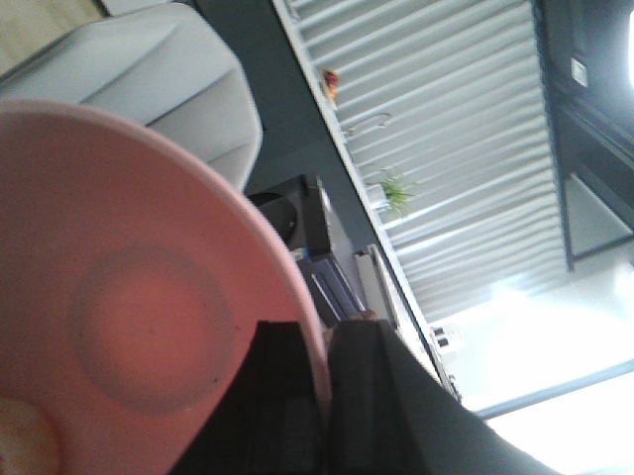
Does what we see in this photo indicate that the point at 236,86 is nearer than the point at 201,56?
No

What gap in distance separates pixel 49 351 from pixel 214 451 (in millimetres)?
120

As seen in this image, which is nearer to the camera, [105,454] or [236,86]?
[105,454]

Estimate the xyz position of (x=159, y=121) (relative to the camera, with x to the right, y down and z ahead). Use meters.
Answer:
(-0.332, -0.226, 1.056)

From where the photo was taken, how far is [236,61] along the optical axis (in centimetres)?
109.0

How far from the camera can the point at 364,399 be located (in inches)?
3.50

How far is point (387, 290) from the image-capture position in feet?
7.583

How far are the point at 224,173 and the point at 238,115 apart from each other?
0.442ft

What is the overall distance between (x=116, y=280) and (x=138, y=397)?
1.62 inches

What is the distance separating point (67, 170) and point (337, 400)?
102 millimetres

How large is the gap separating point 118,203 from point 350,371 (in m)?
0.096

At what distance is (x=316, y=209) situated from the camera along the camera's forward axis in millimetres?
2109

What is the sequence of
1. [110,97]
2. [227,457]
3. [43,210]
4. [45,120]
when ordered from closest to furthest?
[227,457], [45,120], [43,210], [110,97]

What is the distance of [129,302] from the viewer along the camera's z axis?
0.168 metres

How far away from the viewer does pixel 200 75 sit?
1037 mm

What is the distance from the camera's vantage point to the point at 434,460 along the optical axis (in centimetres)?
6.7

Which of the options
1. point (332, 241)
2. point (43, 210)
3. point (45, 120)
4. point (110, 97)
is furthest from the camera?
point (332, 241)

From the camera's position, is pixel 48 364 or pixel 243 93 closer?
pixel 48 364

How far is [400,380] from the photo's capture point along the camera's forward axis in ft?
0.291

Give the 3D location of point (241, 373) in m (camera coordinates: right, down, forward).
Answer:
(-0.014, 0.029, 0.095)

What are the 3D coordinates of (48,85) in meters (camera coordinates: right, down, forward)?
(-0.464, -0.245, 0.859)

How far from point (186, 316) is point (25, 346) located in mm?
53

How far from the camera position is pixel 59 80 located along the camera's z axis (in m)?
0.866
